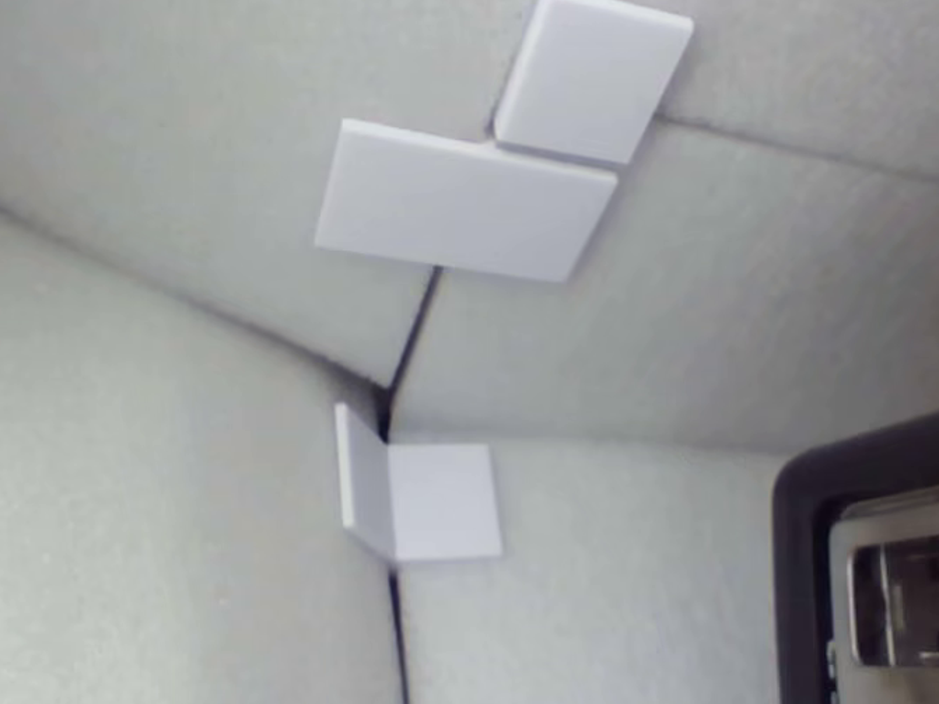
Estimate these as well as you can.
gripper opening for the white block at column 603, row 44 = 62 millimetres.
